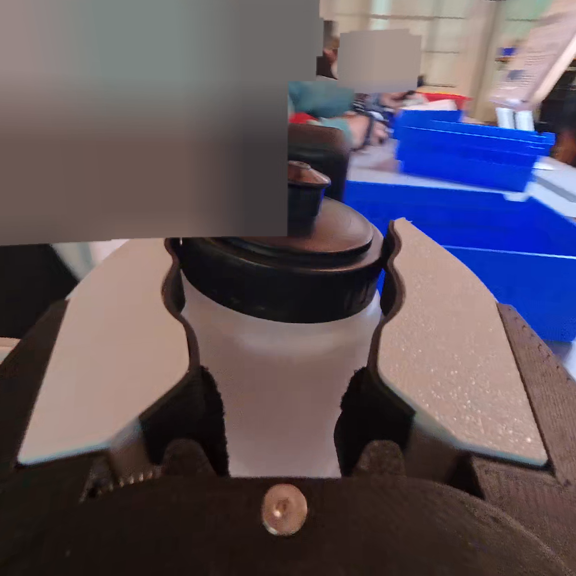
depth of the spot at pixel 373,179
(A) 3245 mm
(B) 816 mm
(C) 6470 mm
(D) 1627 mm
(B) 816 mm
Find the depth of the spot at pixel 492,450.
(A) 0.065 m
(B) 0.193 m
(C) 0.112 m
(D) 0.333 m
(A) 0.065 m
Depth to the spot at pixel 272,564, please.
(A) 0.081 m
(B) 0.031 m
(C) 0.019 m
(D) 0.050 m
(D) 0.050 m
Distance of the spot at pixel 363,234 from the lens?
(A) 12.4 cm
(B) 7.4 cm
(A) 12.4 cm
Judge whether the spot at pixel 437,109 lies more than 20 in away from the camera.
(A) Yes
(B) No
(A) Yes
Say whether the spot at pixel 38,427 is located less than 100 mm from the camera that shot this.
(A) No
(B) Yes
(B) Yes
